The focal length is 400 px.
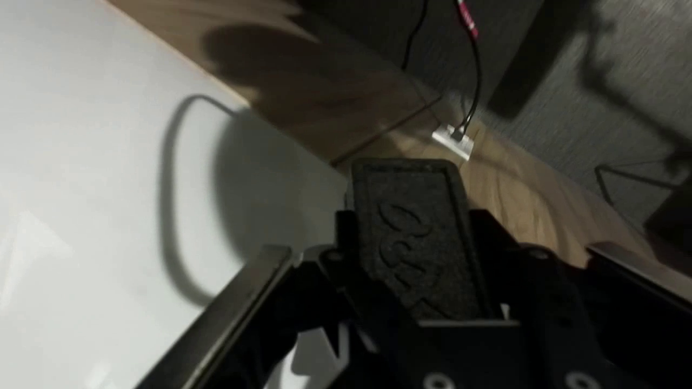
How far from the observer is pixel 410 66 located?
117.0 centimetres

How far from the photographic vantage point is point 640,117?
3.457 ft

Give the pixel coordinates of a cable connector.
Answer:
(453,142)

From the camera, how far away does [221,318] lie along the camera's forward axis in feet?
0.309

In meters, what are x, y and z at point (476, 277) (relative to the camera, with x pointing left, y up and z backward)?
(-0.047, -0.030, -0.142)

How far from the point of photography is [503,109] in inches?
46.14

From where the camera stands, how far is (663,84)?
1.012m

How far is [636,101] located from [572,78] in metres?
0.169

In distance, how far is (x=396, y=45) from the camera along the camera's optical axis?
1.168 metres

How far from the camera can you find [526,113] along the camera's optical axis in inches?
45.39

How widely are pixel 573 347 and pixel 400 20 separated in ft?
3.910

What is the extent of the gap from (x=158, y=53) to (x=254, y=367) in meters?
0.484

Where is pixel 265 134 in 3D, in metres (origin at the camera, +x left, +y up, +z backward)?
(0.092, 0.069, -0.453)

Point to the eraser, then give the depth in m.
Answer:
[419, 199], 0.167 m

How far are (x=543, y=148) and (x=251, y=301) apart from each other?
48.93 inches

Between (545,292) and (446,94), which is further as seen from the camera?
(446,94)

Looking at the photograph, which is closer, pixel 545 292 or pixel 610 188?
pixel 545 292

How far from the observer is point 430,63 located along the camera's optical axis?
3.761 feet

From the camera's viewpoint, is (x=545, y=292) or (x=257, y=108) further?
(x=257, y=108)
